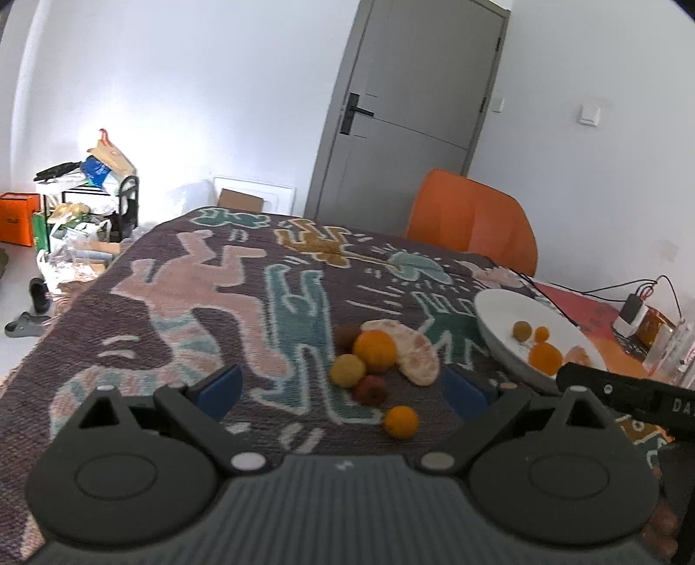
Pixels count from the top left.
**Question:** Depth estimate for the brown fruit at [370, 391], please.
[a] 454 mm
[b] 231 mm
**Answer:** [b] 231 mm

**Question:** Is the brownish-yellow fruit at [348, 369]'s width under 50 mm?
[a] No
[b] Yes
**Answer:** [b] Yes

**Question:** What's the range from the camera to the round orange fruit at [372, 346]?
[a] 261 mm
[b] 393 mm
**Answer:** [a] 261 mm

